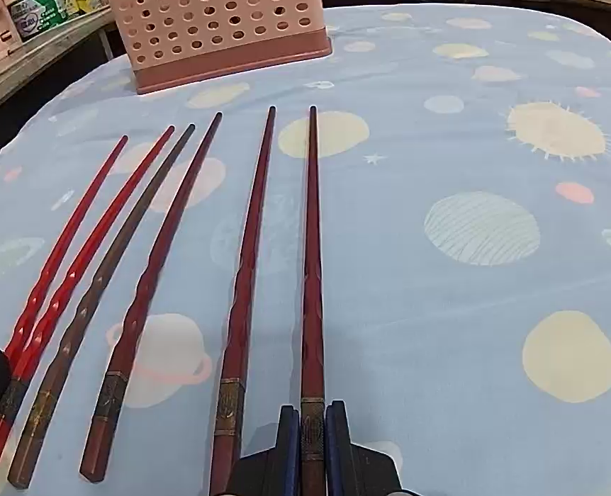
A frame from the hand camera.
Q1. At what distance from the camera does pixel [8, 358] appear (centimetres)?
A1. 16.0 cm.

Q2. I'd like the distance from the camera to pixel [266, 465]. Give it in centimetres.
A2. 8.2 cm.

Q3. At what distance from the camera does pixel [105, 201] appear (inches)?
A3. 9.6 in.

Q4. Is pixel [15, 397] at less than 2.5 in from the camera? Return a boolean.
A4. False

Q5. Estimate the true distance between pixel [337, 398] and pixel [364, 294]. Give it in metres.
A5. 0.042 m.

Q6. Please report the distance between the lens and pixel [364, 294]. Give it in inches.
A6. 6.2 in.

